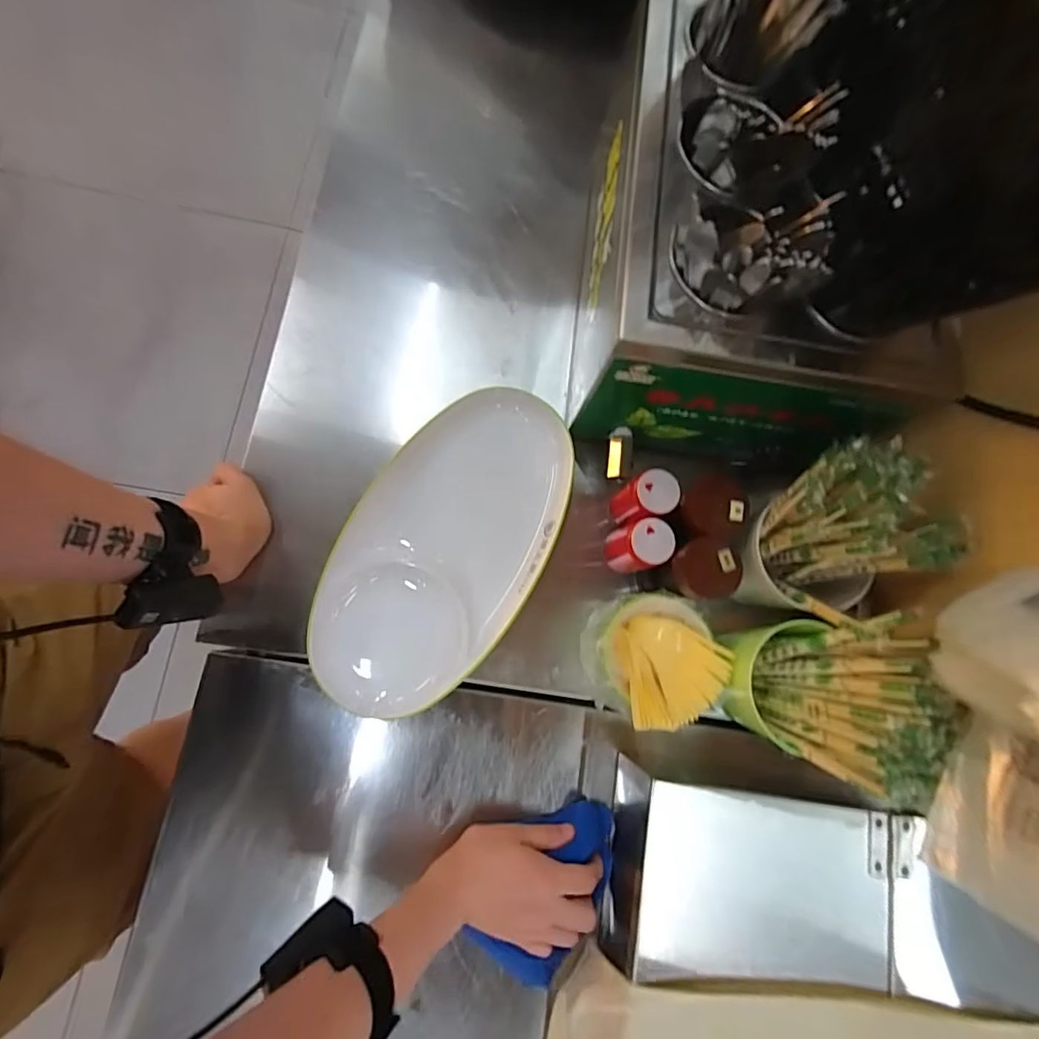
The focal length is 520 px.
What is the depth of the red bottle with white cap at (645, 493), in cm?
55.2
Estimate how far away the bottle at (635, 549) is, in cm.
54.0
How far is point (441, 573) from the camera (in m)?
0.525
